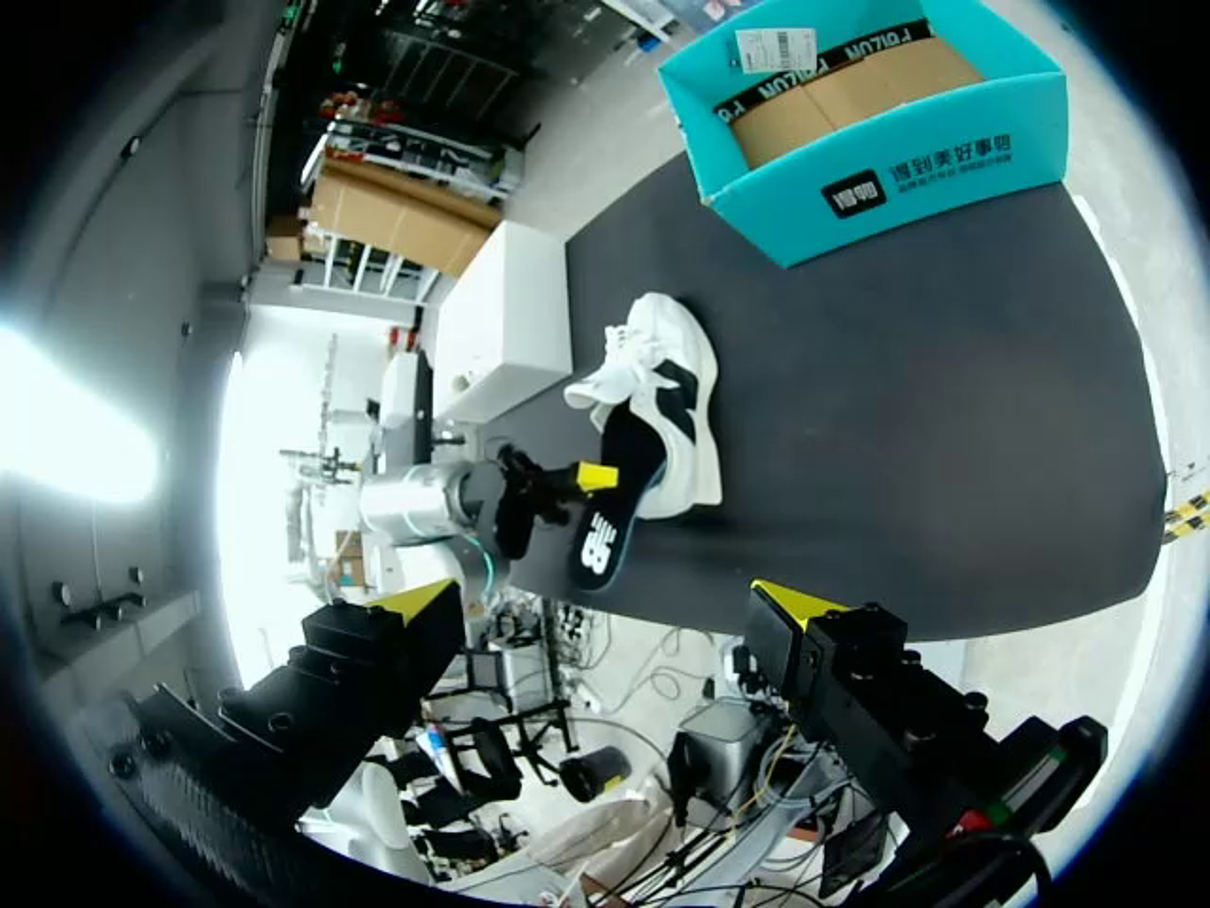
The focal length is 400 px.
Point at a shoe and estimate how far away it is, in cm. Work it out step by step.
Position in the image: (662, 367)
Endpoints: (612, 328), (719, 502)
Span in pixels = sqrt((719 - 612)**2 + (502 - 328)**2) = 204 px
Physical span ~ 25.1 cm
Distance from the camera = focal length * physical span / span in pixels = 400 * 25.1 / 204 = 49.2 cm
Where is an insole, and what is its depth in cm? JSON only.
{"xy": [632, 445], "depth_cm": 43.6}
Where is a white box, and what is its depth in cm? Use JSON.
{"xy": [501, 350], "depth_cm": 60.6}
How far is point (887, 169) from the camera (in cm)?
21.4
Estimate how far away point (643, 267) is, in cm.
57.5
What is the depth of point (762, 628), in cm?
9.5
